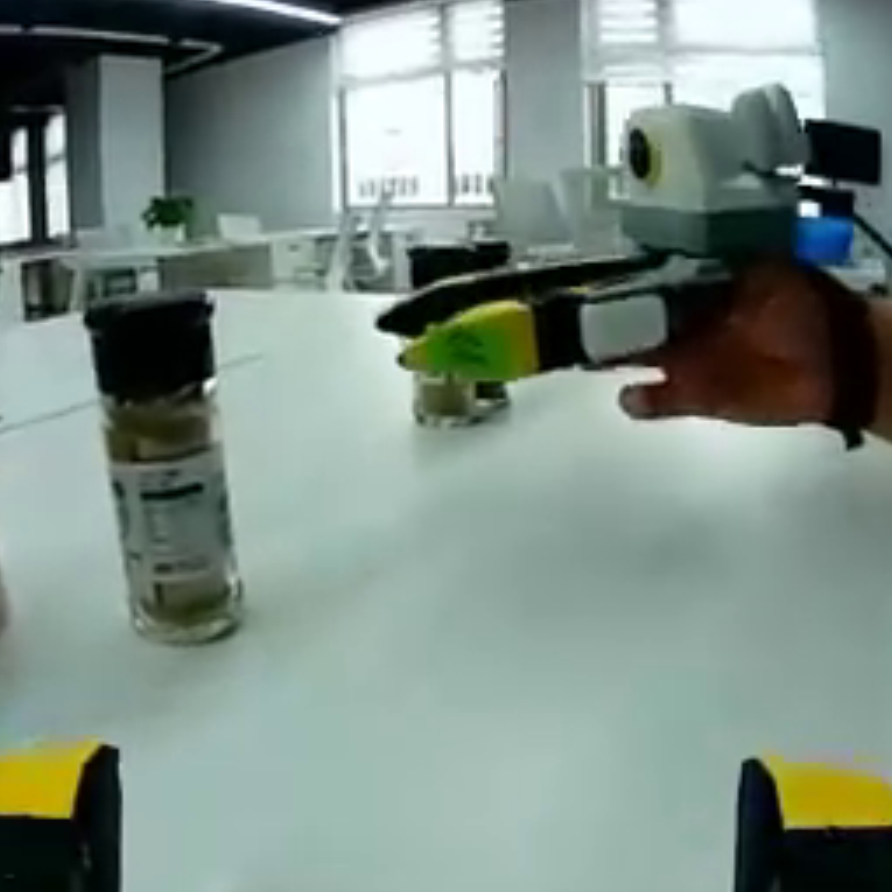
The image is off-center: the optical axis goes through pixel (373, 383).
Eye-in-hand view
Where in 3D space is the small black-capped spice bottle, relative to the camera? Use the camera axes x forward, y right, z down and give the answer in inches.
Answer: (8.2, -2.7, 0.5)
